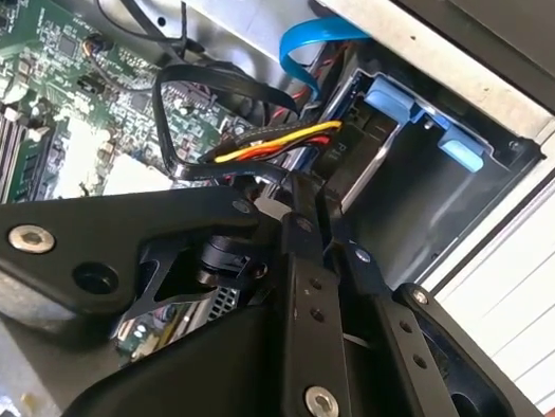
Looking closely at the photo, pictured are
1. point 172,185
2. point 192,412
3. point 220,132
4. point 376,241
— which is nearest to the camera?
point 192,412

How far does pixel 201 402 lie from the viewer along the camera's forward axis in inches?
2.58

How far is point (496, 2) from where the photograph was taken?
0.376ft

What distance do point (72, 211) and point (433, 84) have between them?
0.391 ft

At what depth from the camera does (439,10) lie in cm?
11.8

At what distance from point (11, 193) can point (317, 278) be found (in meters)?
0.322

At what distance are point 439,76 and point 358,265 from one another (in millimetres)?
63

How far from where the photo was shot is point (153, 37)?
283 millimetres

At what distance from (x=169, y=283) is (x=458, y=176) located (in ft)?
0.468

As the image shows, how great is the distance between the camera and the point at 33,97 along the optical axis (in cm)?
32.3

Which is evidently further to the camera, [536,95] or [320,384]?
[536,95]

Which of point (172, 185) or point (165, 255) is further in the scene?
point (172, 185)

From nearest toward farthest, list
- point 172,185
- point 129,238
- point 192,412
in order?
point 192,412 → point 129,238 → point 172,185

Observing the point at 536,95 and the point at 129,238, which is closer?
the point at 129,238

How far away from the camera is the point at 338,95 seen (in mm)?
149

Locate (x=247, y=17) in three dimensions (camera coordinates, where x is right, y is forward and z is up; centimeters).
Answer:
(-1.4, 19.4, 8.8)

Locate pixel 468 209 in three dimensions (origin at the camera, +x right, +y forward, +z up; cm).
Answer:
(7.7, 16.5, 0.0)

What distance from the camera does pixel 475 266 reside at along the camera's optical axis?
1.131 feet

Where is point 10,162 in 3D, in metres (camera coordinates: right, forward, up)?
(-0.205, 0.328, 0.035)

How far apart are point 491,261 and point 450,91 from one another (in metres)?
0.259

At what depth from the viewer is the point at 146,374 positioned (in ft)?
0.217

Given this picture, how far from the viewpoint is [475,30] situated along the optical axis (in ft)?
0.389

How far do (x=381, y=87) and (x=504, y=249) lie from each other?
25.4cm
